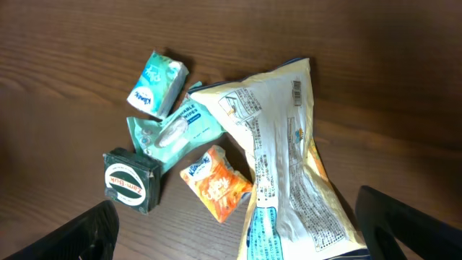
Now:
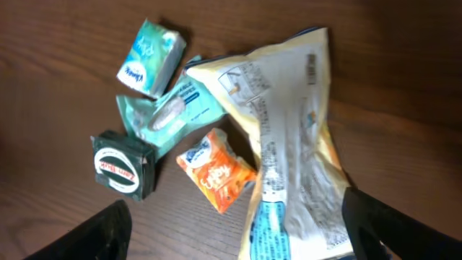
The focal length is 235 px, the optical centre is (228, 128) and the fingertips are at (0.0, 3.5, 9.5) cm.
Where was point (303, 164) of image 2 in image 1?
[292, 175]
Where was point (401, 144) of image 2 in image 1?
[378, 157]
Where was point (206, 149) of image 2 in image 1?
[207, 163]
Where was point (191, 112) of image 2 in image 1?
[193, 131]
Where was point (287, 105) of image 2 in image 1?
[277, 124]
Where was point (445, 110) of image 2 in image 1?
[413, 127]
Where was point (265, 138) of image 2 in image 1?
[258, 152]
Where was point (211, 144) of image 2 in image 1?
[212, 159]
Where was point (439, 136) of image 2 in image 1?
[411, 150]
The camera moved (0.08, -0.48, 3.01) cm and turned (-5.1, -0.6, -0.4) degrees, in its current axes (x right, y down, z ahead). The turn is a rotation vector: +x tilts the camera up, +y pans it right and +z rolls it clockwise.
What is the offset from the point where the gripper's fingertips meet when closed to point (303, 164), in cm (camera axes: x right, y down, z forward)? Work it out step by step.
Match in image 1: (292, 175)
Lens distortion: small, but the shift is too small to rely on once the turn is undone
Depth ~ 19.3 cm
Right of the camera = (x - centre x) * depth / focal length = (303 - 228) * 19.3 / 235 = 6.2 cm
Down from the camera = (y - centre y) * depth / focal length = (164 - 128) * 19.3 / 235 = 3.0 cm
From the fingertips = (right, down, depth) - fingertips = (6.2, 3.0, 19.3) - (0.0, 3.5, 9.5) = (6.2, -0.5, 9.8) cm
Would the fingertips close on that exact spot? no
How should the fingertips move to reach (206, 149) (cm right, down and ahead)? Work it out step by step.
Match in image 1: (207, 163)
Lens distortion: small
With the camera's turn undone = (207, 163) rotated by (5.1, 0.6, 0.4) degrees = (209, 142)
Shift in y = 142 - 149 = -7 px, too small to triangulate
Depth ~ 21.9 cm
Right of the camera = (x - centre x) * depth / focal length = (206 - 228) * 21.9 / 235 = -2.1 cm
Down from the camera = (y - centre y) * depth / focal length = (149 - 128) * 21.9 / 235 = 2.0 cm
From the fingertips = (right, down, depth) - fingertips = (-2.1, 2.0, 21.9) - (0.0, 3.5, 9.5) = (-2.1, -1.5, 12.4) cm
Would the fingertips close on that exact spot? no
